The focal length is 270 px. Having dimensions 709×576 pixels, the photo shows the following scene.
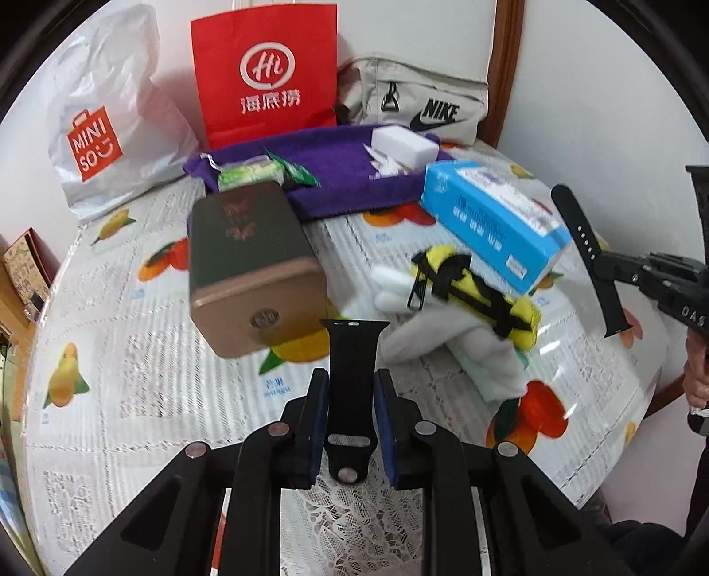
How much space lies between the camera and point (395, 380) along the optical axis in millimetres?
172

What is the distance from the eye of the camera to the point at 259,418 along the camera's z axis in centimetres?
15.1

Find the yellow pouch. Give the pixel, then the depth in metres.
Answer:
(473,291), 0.159 metres

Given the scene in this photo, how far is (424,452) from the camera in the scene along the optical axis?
0.068 metres

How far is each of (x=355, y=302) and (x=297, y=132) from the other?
32.3 centimetres

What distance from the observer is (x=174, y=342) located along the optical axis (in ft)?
0.582

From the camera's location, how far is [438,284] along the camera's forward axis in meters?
0.166

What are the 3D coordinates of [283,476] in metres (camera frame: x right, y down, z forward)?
(-0.018, 0.045, 0.062)

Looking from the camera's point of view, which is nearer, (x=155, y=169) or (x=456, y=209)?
(x=456, y=209)

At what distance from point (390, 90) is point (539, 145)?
1.472ft

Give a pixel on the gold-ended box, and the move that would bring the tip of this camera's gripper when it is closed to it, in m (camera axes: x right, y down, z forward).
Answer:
[252, 265], offset (-0.054, -0.058, 0.012)

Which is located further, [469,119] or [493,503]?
[469,119]

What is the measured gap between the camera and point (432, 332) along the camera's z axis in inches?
6.34

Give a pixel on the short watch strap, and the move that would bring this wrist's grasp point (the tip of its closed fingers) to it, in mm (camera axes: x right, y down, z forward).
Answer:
(352,377), offset (1, -4, -12)

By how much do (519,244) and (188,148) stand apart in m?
0.476

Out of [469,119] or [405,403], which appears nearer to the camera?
[405,403]

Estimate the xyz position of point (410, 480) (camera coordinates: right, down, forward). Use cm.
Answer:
(1.6, 4.7, 6.2)

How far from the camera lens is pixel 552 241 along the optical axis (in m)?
0.191

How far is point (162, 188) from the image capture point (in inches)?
12.71

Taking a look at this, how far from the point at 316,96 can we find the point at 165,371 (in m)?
0.447

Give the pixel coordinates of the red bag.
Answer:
(265, 71)
